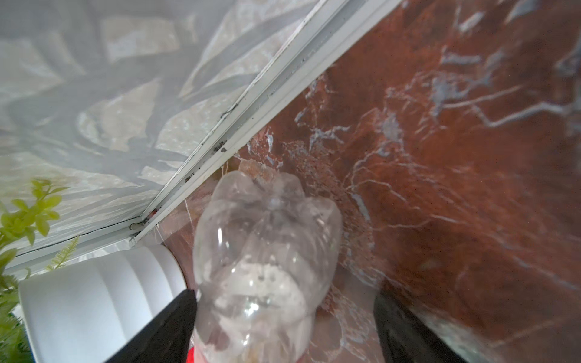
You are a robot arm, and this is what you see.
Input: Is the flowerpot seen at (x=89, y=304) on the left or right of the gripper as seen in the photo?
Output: left
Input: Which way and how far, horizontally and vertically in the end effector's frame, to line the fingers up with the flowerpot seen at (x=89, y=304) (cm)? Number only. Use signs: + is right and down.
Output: (-17.2, 8.2)
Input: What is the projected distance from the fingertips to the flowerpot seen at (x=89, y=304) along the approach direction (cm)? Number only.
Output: 5.2
